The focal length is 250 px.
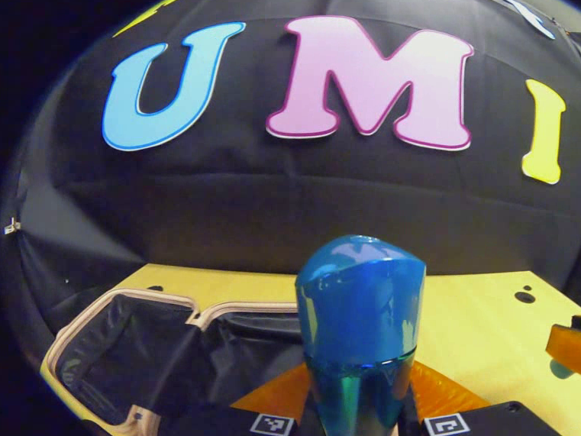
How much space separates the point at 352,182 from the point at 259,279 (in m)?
0.32

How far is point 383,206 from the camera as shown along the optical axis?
427 mm

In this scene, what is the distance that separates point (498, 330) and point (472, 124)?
1.477ft

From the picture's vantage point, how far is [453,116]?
0.34m

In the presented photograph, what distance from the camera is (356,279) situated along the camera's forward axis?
0.217 ft

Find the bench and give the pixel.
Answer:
(485,324)

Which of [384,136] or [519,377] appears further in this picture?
[384,136]

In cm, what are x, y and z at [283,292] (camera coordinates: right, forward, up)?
(-1.9, 48.6, -17.1)

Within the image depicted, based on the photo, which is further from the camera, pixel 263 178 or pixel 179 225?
pixel 179 225

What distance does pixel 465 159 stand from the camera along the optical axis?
1.184 feet

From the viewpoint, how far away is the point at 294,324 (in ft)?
1.04

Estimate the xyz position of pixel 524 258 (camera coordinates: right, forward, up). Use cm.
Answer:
(59.6, 40.7, -10.4)

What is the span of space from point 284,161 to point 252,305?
0.882 ft

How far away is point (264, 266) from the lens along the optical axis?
1.754ft

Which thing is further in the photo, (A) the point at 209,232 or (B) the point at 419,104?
(A) the point at 209,232

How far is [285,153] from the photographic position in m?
0.41

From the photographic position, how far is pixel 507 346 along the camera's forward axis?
22.8cm

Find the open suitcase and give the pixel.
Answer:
(126, 347)

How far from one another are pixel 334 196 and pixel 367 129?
5.81 inches
